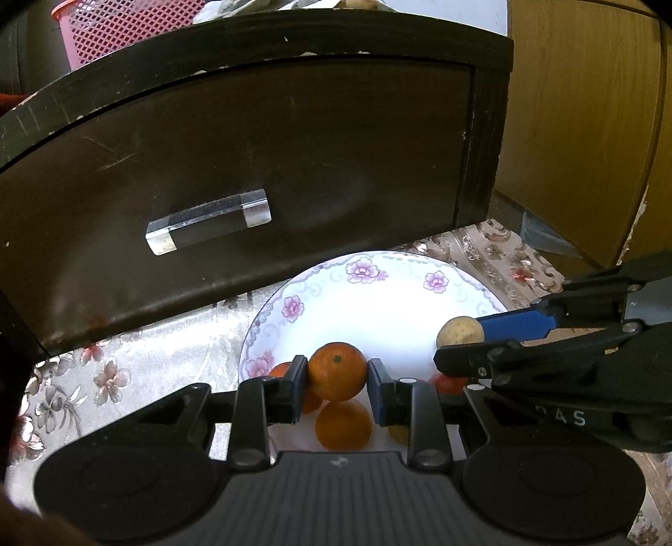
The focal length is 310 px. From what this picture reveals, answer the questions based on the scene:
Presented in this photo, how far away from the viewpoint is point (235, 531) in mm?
37

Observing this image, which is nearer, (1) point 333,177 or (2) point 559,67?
(1) point 333,177

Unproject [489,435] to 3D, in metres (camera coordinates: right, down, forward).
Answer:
(0.037, 0.035, 0.063)

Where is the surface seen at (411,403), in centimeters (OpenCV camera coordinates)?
(2.3, 3.5, 9.0)

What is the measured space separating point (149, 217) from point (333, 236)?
150 millimetres

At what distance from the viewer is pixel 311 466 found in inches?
2.16

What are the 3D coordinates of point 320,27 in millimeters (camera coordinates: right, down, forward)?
(-10, -166, 144)

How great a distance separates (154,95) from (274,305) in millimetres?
168

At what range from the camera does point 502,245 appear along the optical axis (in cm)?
29.3

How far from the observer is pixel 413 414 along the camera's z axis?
0.268ft

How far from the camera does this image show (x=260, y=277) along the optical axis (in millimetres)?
261

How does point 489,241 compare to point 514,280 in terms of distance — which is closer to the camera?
point 514,280

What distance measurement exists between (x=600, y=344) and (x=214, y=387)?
0.747 ft

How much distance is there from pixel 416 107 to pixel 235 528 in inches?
10.20

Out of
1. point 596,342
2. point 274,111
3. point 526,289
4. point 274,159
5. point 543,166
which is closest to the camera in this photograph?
point 596,342

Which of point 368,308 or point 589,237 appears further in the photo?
point 589,237

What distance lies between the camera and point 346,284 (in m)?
0.24

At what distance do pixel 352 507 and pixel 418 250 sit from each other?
0.26 meters

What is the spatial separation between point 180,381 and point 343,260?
0.521ft

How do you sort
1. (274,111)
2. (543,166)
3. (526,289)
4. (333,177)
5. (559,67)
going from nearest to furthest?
(274,111) < (333,177) < (526,289) < (559,67) < (543,166)

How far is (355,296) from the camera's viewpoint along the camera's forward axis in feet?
0.80

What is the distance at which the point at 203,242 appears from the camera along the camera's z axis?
222 mm

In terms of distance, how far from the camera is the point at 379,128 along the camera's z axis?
0.21 metres
